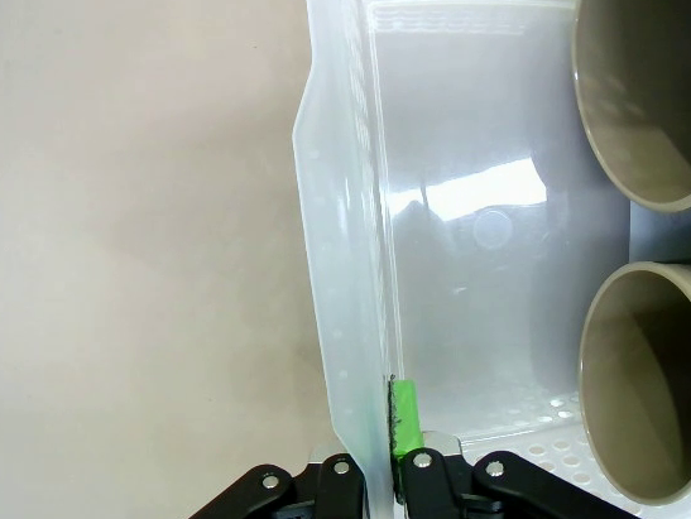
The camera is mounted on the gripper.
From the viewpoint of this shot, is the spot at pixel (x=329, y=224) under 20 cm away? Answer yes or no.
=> yes
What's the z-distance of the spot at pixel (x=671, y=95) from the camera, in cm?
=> 13.1
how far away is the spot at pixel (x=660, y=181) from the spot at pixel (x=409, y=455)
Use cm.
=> 12.1
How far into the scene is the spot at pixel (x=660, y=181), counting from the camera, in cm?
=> 12.9
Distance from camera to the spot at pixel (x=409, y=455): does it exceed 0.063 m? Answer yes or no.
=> yes
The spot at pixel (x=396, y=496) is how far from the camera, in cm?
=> 10.9
